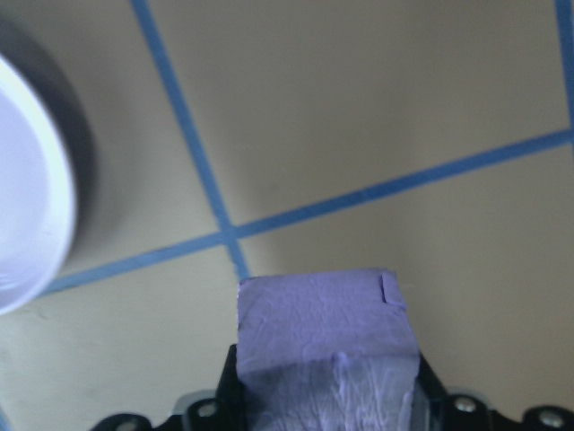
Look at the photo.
Operator: How far is the purple block at pixel (323, 329) from where the picture was taken?
Robot: 14.2 centimeters
Operator: How far is point (310, 124) from where the picture was taken?
Robot: 26.8 centimeters
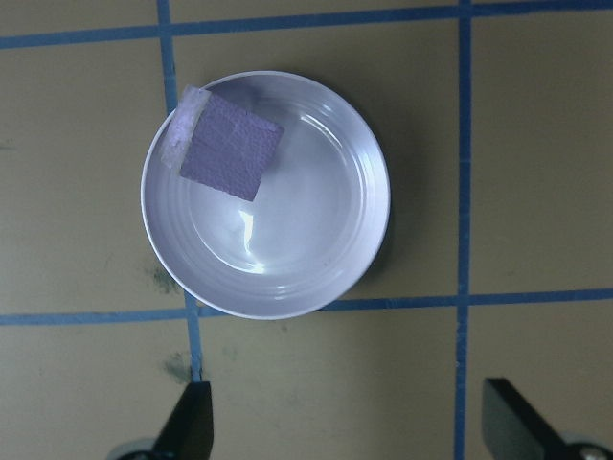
Operator: How far is the lavender plate at pixel (306, 249) from where the picture was taken?
Robot: 38.4 centimeters
Operator: How far is point (428, 163) from where the picture was taken?
Robot: 37.4 centimeters
